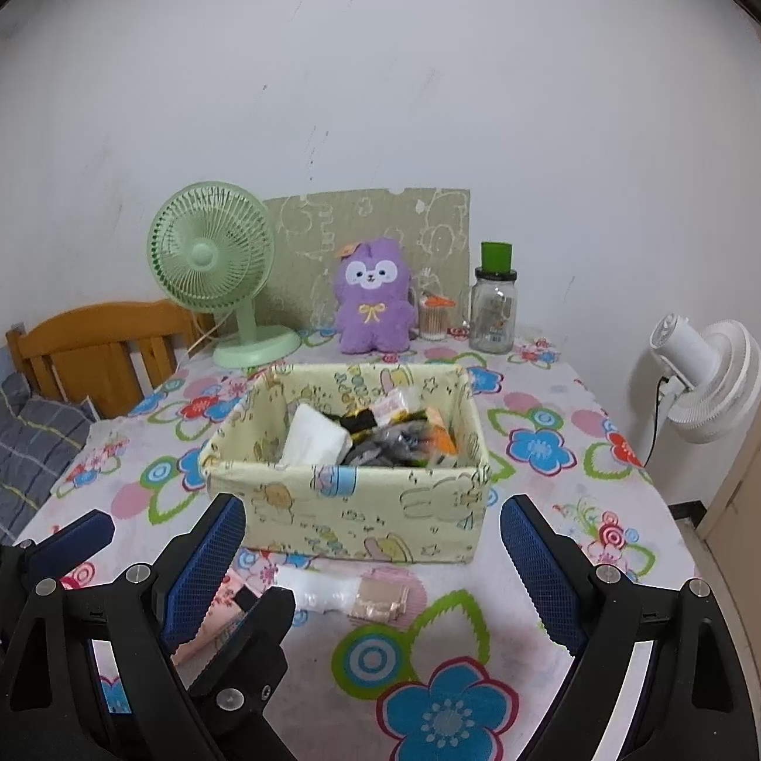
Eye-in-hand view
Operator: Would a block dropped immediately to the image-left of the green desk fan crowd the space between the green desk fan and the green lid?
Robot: no
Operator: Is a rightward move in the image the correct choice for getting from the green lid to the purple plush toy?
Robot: no
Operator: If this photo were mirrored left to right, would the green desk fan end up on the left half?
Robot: no
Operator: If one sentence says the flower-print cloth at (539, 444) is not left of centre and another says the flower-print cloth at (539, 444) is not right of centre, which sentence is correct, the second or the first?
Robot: the first
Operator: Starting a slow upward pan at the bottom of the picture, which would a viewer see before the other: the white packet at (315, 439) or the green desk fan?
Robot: the white packet
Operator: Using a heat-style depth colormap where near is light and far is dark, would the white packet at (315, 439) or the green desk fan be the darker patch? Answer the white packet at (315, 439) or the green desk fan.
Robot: the green desk fan
